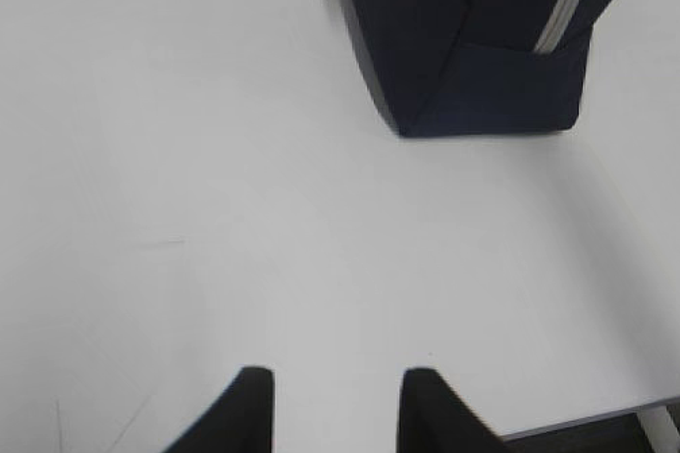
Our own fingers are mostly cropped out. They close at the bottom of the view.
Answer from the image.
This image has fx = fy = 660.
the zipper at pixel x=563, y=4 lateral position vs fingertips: Right by 13 cm.
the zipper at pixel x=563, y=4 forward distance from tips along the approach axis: 31 cm.
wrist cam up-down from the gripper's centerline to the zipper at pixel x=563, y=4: Up by 7 cm.
